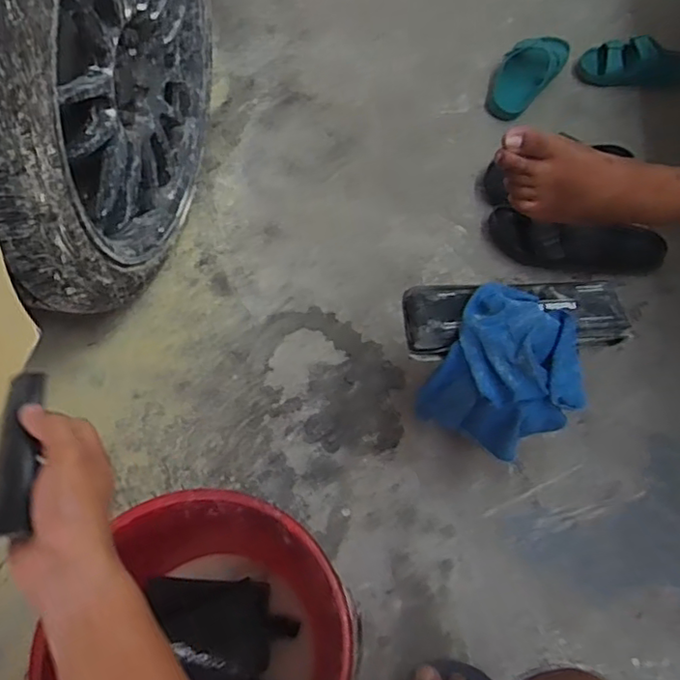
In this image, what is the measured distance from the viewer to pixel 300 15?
57.63 inches

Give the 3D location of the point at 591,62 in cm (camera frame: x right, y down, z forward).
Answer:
(55.5, -61.3, 137.3)

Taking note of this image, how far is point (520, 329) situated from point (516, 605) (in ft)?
1.222

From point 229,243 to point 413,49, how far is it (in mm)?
635

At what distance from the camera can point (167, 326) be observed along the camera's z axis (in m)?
0.977

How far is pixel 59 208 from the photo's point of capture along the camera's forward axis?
0.640 m

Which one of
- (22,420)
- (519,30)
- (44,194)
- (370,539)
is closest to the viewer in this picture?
(22,420)

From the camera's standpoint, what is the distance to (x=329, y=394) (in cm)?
93.7

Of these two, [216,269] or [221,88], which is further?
[221,88]

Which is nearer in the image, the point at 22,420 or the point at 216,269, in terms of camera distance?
the point at 22,420

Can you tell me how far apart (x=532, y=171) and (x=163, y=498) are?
1.792ft

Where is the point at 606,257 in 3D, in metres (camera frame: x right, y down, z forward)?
(0.459, -0.142, 1.073)

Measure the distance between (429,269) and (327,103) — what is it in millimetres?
441

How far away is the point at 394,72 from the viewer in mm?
1343

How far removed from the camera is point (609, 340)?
79.0cm

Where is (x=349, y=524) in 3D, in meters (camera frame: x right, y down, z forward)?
(0.012, 0.247, 0.834)

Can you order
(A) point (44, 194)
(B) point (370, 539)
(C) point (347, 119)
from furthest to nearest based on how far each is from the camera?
(C) point (347, 119), (B) point (370, 539), (A) point (44, 194)

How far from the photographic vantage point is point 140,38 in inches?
32.22

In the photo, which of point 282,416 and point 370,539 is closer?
point 370,539

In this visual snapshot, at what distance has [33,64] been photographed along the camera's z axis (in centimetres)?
56.0

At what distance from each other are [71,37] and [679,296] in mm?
970

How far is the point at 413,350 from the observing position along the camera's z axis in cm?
77.5

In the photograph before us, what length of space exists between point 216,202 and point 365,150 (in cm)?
29.5
